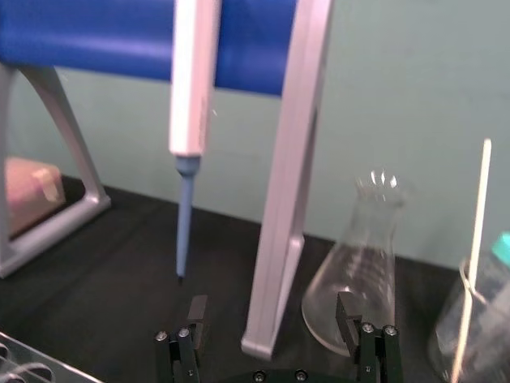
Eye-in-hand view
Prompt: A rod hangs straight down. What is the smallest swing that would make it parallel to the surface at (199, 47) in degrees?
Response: 7

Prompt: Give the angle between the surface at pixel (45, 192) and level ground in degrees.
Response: 87

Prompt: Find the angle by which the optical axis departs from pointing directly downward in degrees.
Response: 60

